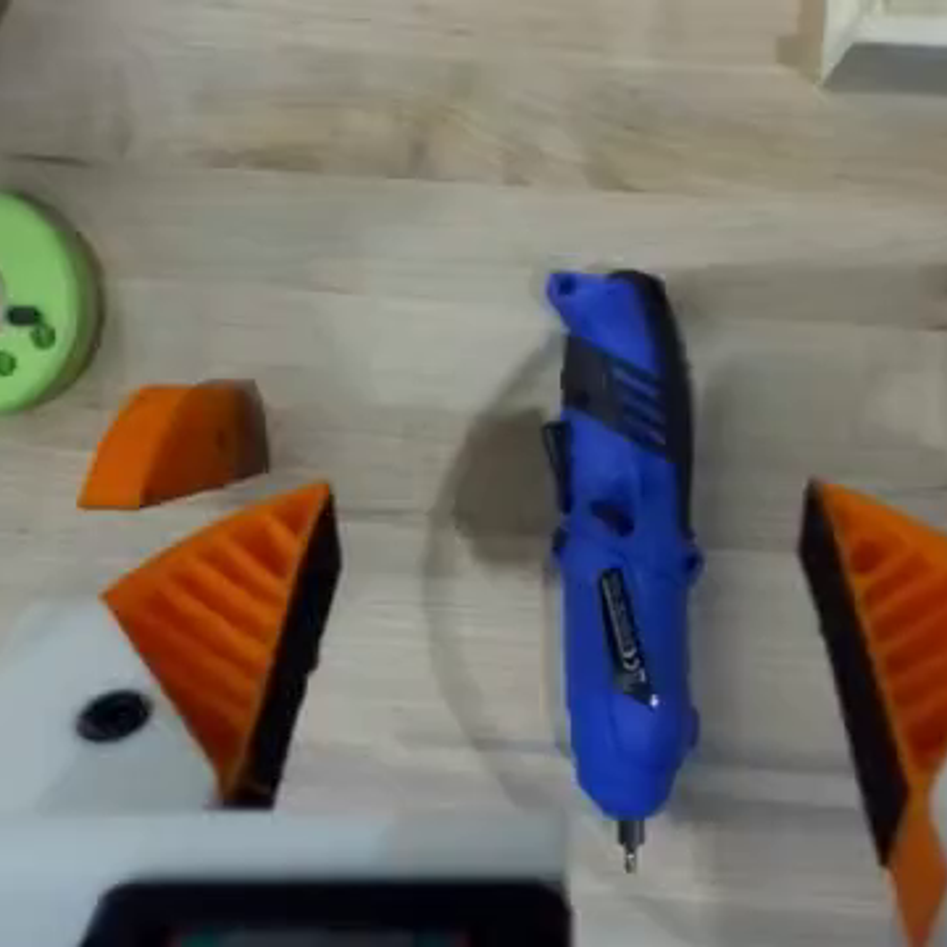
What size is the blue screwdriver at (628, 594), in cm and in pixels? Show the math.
Real span ≈ 21.4 cm
Endpoints: (609, 274), (644, 842)
Apparent span = √((644 − 609)² + (842 − 274)²) = 569 px
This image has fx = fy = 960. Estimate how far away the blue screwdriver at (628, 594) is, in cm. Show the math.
Distance = focal length × real span ÷ apparent span = 960 × 21.4 ÷ 569 = 36.1 cm
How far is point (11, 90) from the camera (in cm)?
38.1
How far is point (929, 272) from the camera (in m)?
0.369
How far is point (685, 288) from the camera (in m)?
0.374
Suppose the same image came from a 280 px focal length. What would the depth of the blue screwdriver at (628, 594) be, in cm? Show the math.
Distance = focal length × real span ÷ apparent span = 280 × 21.4 ÷ 569 = 10.5 cm
